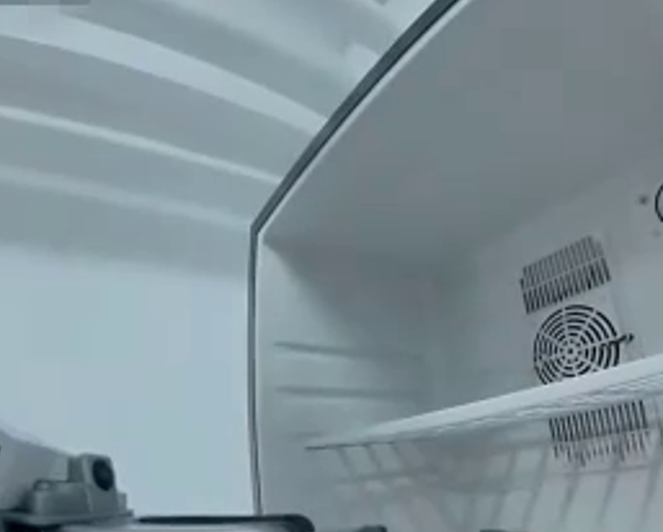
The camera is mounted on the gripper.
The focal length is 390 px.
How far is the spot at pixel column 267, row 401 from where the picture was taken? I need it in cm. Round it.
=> 33
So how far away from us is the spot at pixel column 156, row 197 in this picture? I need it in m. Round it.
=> 0.99
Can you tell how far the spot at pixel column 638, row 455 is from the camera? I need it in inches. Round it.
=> 8
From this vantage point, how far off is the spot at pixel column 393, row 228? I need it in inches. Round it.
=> 15
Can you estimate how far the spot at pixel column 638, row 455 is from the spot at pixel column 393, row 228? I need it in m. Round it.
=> 0.30
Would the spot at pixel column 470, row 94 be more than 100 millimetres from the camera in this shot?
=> yes
